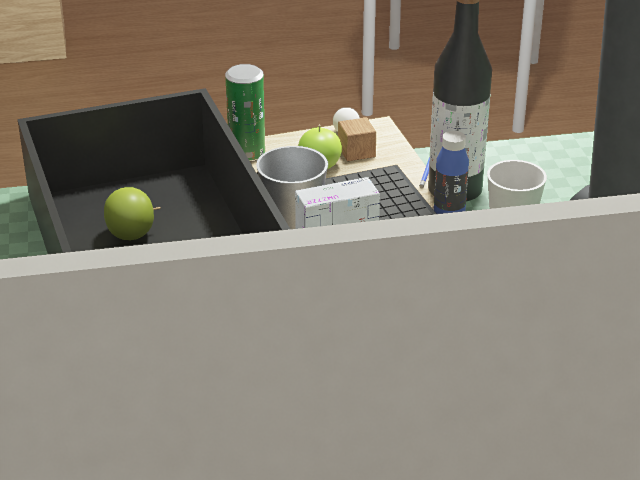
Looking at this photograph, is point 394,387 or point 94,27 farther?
point 94,27

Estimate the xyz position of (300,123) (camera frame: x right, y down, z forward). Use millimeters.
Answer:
(-49, -290, 3321)

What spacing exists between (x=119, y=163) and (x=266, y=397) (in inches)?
39.92

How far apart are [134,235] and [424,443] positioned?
85.0 cm

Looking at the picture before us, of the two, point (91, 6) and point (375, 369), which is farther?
point (91, 6)

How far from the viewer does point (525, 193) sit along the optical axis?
168.5 cm

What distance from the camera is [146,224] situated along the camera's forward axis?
67.68 inches

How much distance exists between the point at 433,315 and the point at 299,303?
92mm

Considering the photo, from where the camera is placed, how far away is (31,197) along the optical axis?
180.3cm

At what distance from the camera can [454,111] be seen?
175.0cm

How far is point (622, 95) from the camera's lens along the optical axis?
1426mm

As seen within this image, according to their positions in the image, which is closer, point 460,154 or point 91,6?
point 460,154

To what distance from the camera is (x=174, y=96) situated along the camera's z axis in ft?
5.995

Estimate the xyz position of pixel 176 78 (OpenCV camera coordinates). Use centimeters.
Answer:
(-37.9, -42.7, 351.8)

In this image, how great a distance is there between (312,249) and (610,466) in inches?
12.57

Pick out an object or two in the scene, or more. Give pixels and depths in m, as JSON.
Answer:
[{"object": "block", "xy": [357, 139], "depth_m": 1.899}]

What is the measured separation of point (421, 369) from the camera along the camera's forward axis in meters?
0.905

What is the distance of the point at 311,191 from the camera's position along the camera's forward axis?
4.955ft
